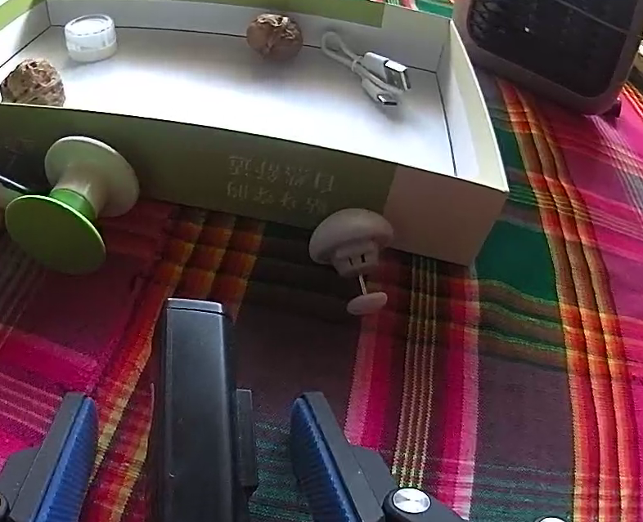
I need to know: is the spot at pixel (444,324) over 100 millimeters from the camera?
yes

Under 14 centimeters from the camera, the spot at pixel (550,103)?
no

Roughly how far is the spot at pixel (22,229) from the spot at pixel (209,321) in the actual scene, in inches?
2.7 inches

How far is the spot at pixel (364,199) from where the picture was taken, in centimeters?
15.8 centimeters

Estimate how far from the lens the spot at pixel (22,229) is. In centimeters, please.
12.9 centimeters

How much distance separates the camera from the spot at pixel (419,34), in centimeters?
25.3 centimeters

